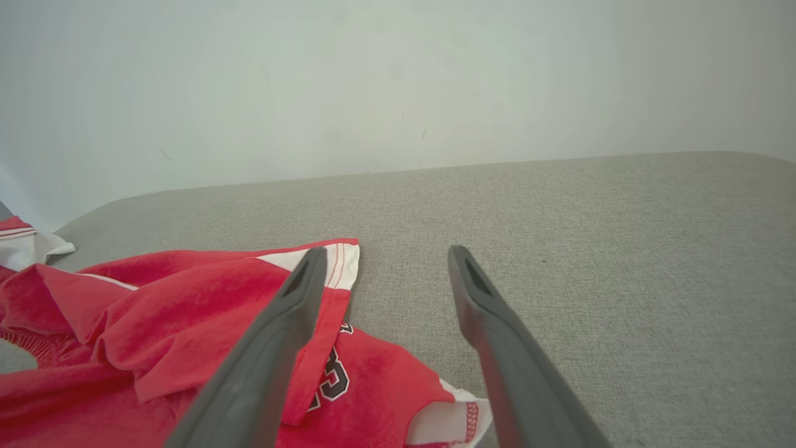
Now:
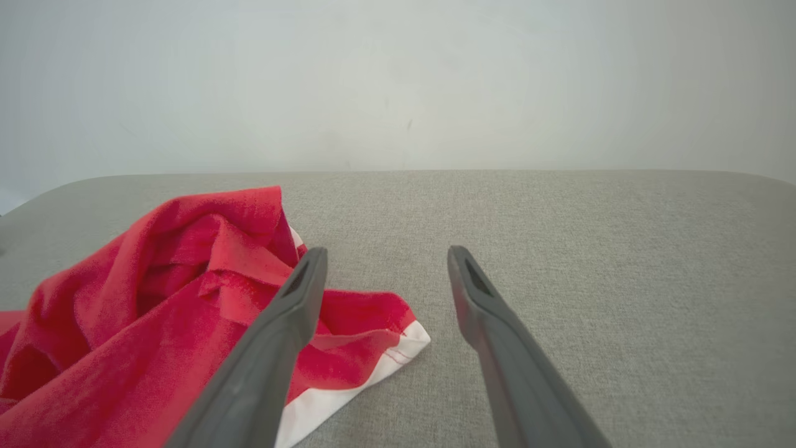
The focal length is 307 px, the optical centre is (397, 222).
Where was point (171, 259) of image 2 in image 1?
moved
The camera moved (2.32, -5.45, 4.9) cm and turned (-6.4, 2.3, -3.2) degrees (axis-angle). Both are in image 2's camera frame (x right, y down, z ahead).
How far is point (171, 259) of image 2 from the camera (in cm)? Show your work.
In image 1: it moved, so can't triangulate
Depth by eye ≈ 13.4 cm
